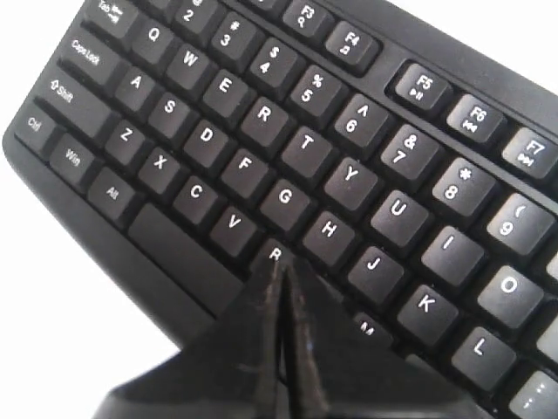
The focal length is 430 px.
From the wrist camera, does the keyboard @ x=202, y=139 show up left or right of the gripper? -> left
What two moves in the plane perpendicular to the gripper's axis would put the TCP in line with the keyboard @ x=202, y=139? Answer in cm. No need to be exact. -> left 3 centimeters and up 4 centimeters
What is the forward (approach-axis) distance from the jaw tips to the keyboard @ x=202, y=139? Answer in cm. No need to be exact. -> approx. 6 centimeters
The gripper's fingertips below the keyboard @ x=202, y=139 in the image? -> yes
